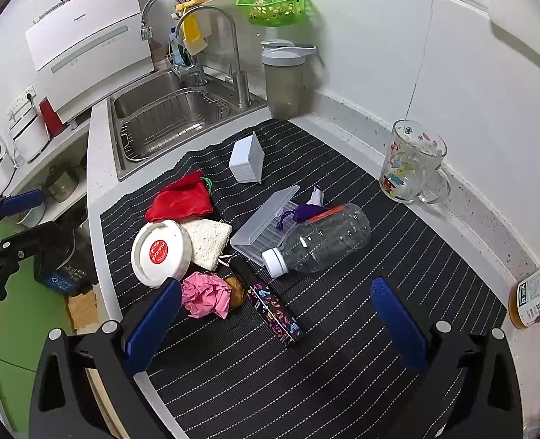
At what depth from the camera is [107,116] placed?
2.035 feet

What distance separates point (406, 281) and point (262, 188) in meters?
0.255

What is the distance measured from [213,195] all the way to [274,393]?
284 mm

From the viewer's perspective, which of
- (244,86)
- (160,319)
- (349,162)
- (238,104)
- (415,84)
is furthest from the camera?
(238,104)

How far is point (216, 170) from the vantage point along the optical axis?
15.09 inches

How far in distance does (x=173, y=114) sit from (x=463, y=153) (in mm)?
808

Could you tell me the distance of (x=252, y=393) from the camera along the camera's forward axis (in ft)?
0.643

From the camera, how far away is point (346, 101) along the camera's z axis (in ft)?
1.301

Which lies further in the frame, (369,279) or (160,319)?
(369,279)

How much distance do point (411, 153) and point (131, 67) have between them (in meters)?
1.164

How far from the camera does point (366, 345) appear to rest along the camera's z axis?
0.216m

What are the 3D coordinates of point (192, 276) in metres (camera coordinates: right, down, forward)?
(-0.091, 0.067, 0.251)

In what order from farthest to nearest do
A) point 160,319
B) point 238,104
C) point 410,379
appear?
point 238,104
point 410,379
point 160,319

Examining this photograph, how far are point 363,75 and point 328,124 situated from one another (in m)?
0.145

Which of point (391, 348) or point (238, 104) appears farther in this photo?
point (238, 104)

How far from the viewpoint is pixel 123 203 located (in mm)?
355

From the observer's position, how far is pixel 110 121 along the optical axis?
58.3cm

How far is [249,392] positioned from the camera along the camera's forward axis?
0.646ft

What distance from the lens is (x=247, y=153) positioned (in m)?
0.325

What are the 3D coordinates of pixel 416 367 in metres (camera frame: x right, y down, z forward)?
(0.054, 0.055, 0.058)

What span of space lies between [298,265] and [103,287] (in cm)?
29.5

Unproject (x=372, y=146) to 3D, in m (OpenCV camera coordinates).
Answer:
(0.200, -0.143, 0.399)

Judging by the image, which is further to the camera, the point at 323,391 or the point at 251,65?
the point at 251,65
